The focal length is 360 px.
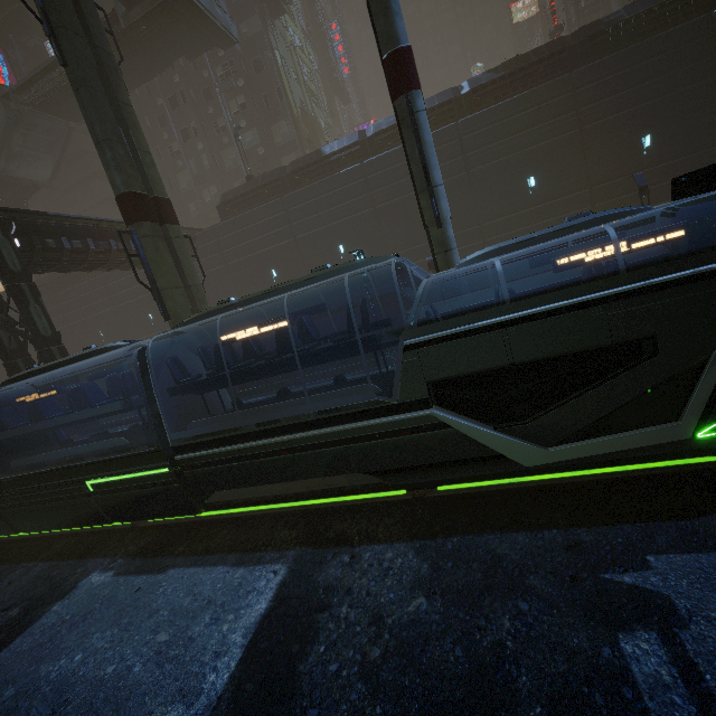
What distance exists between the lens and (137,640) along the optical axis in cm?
753

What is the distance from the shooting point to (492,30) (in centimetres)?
6500

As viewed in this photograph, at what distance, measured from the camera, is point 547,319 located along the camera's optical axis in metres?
6.18

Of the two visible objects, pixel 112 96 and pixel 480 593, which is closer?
pixel 480 593

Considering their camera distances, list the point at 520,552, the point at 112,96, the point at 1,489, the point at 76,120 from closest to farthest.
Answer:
1. the point at 520,552
2. the point at 1,489
3. the point at 112,96
4. the point at 76,120

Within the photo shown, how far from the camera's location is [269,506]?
10.7 metres

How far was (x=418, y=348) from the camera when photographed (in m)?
6.89

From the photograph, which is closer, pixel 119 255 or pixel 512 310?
pixel 512 310

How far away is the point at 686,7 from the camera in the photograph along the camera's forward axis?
17500 millimetres

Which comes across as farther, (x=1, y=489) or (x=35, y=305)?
(x=35, y=305)

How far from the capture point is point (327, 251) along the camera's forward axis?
25031 millimetres

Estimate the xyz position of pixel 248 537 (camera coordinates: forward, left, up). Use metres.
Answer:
(9.91, 3.02, -4.97)

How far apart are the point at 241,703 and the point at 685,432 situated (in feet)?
28.7

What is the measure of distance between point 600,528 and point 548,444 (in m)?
1.83

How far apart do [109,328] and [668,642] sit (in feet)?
126

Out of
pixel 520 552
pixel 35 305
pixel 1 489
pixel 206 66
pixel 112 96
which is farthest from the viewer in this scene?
pixel 206 66

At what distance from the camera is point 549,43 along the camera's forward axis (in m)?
19.6

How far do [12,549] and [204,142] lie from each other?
35.7 m

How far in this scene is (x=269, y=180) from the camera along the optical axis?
25094 millimetres

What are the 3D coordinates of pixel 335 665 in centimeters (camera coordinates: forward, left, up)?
(578, 37, -496)

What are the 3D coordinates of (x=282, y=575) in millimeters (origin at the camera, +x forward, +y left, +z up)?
(8086, 1706, -4915)

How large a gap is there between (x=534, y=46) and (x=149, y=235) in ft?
219

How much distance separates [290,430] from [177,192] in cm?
4027
